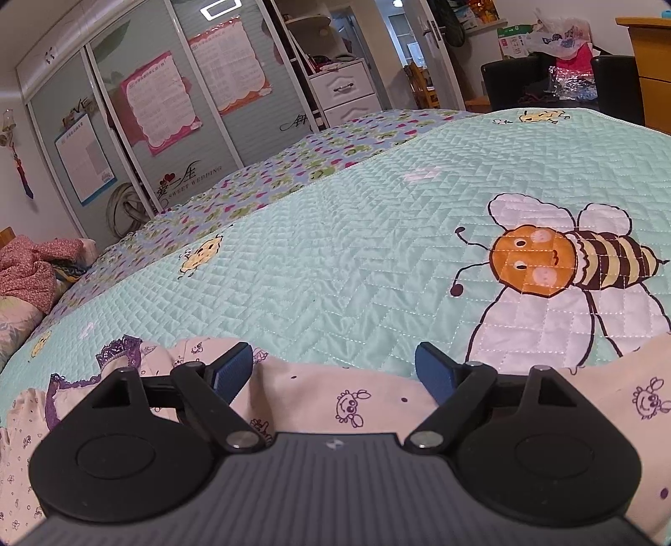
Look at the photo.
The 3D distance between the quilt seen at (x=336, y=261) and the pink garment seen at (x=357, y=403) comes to 148mm.
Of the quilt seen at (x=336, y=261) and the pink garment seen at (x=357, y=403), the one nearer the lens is the pink garment.
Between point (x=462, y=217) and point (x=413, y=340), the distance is 123mm.
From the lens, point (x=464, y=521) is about 34mm away.
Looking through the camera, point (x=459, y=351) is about 132mm away.
